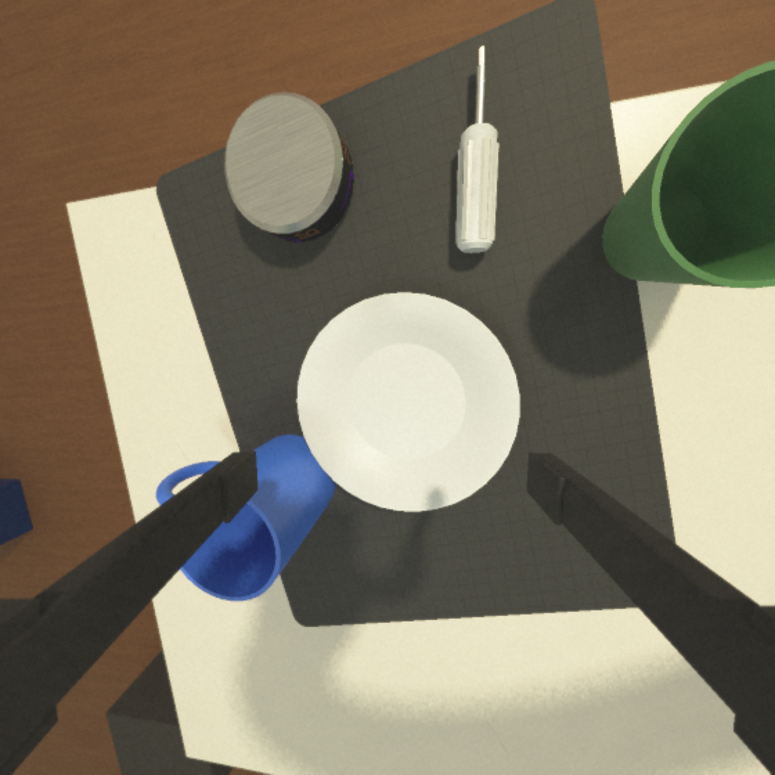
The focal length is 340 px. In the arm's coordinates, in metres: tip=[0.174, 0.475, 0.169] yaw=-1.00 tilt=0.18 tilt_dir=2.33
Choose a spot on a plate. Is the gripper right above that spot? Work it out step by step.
Plate: pixel (408, 402)
Spot straight below the gripper: (421, 400)
Gap right in the picture ≈ -0.010 m
Gap up in the picture ≈ -0.003 m
Picture right, in the arm's axes = (cos(yaw), sin(yaw)) = (cos(-1.00), sin(-1.00)) = (0.540, -0.841)
Picture up, in the arm's axes = (-sin(yaw), cos(yaw)) = (0.841, 0.540)
Move = gap right × picture right + gap up × picture up = -0.010 × (0.540, -0.841) + (-0.003) × (0.841, 0.540) = (-0.008, 0.007) m
Target = tip + move = (0.174, 0.475) + (-0.008, 0.007) = (0.166, 0.482) m
Distance to move = √((-0.008)² + 0.007²) = 0.011 m
Lined up (within 0.02 m)? 0.011 < 0.02, so yes
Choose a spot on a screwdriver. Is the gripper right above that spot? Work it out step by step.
Screwdriver: pixel (478, 175)
Spot straight below the gripper: (421, 400)
Gap right in the picture ≈ 0.035 m
Gap up in the picture ≈ 0.149 m
Picture right, in the arm's axes = (cos(yaw), sin(yaw)) = (cos(-1.00), sin(-1.00)) = (0.540, -0.841)
Picture up, in the arm's axes = (-sin(yaw), cos(yaw)) = (0.841, 0.540)
Move = gap right × picture right + gap up × picture up = 0.035 × (0.540, -0.841) + 0.149 × (0.841, 0.540) = (0.144, 0.051) m
Target = tip + move = (0.174, 0.475) + (0.144, 0.051) = (0.318, 0.526) m
Distance to move = √(0.144² + 0.051²) = 0.153 m
Lined up (within 0.02 m)? 0.153 ≥ 0.02, so no
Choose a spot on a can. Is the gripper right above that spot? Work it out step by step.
Can: pixel (288, 168)
Spot straight below the gripper: (421, 400)
Gap right in the picture ≈ -0.086 m
Gap up in the picture ≈ 0.159 m
Picture right, in the arm's axes = (cos(yaw), sin(yaw)) = (cos(-1.00), sin(-1.00)) = (0.540, -0.841)
Picture up, in the arm's axes = (-sin(yaw), cos(yaw)) = (0.841, 0.540)
Move = gap right × picture right + gap up × picture up = -0.086 × (0.540, -0.841) + 0.159 × (0.841, 0.540) = (0.087, 0.158) m
Target = tip + move = (0.174, 0.475) + (0.087, 0.158) = (0.261, 0.633) m
Distance to move = √(0.087² + 0.158²) = 0.180 m
Lined up (within 0.02 m)? 0.180 ≥ 0.02, so no
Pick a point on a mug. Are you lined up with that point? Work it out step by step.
Mug: pixel (247, 537)
Spot straight below the gripper: (421, 400)
Gap right in the picture ≈ -0.132 m
Gap up in the picture ≈ -0.107 m
Picture right, in the arm's axes = (cos(yaw), sin(yaw)) = (cos(-1.00), sin(-1.00)) = (0.540, -0.841)
Picture up, in the arm's axes = (-sin(yaw), cos(yaw)) = (0.841, 0.540)
Move = gap right × picture right + gap up × picture up = -0.132 × (0.540, -0.841) + (-0.107) × (0.841, 0.540) = (-0.161, 0.053) m
Target = tip + move = (0.174, 0.475) + (-0.161, 0.053) = (0.013, 0.528) m
Distance to move = √((-0.161)² + 0.053²) = 0.169 m
Lined up (within 0.02 m)? 0.169 ≥ 0.02, so no
